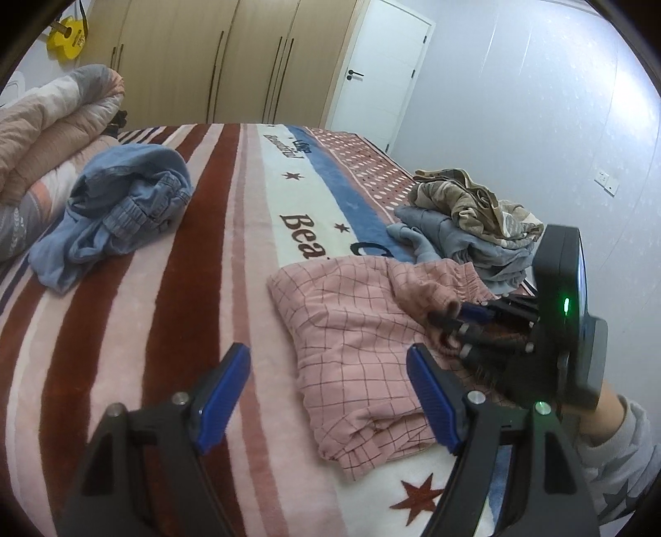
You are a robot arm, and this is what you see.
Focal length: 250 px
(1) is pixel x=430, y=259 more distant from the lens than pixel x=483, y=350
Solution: Yes.
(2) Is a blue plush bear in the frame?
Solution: No.
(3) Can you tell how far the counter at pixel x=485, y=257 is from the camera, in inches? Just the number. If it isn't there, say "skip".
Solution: skip
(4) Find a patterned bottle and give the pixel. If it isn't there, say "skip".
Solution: skip
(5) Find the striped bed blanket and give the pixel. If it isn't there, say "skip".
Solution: x=165, y=310
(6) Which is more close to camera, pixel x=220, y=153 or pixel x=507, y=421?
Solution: pixel x=507, y=421
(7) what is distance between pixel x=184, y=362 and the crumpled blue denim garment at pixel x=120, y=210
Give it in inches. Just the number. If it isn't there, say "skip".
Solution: 8.5
